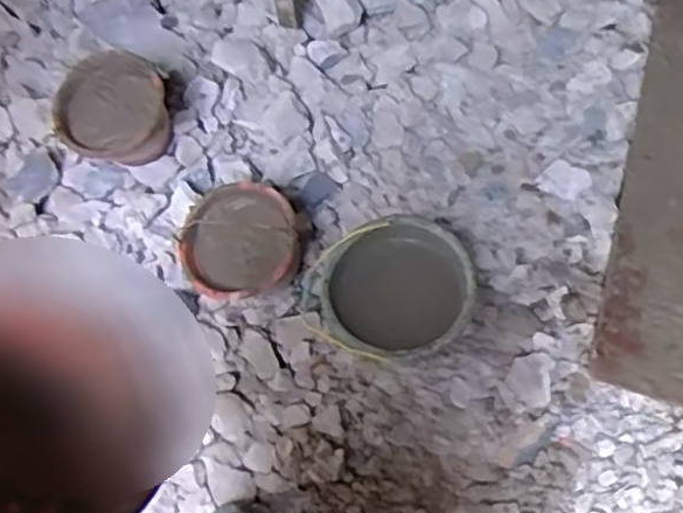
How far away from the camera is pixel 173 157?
1848 mm

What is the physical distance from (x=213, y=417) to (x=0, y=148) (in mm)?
965

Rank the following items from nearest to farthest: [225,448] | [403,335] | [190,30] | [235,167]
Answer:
[403,335] < [225,448] < [235,167] < [190,30]

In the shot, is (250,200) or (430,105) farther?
(430,105)

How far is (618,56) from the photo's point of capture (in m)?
1.875

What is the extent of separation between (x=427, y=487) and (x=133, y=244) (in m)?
0.881

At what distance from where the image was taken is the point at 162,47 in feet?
6.822

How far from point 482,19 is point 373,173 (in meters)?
0.589

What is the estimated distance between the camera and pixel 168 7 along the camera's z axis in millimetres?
2196

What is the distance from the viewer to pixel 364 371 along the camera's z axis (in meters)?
1.541

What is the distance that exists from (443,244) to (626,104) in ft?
2.606

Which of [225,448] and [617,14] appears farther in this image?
[617,14]

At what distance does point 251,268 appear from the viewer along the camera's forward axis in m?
1.543

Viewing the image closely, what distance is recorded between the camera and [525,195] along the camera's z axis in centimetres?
166.4

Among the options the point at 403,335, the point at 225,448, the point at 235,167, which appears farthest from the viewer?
the point at 235,167

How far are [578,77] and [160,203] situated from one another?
1102 mm

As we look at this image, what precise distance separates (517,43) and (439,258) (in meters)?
0.883

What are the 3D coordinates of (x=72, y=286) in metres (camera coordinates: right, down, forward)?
(-0.642, 0.074, 1.801)

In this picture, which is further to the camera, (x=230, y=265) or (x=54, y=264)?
(x=54, y=264)

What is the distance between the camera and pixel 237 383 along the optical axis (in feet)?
5.169

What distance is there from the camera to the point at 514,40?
6.465 feet

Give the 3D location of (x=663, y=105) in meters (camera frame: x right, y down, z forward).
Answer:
(0.818, -0.382, 1.837)

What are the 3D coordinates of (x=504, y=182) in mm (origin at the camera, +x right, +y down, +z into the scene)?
(385, -173, 1717)
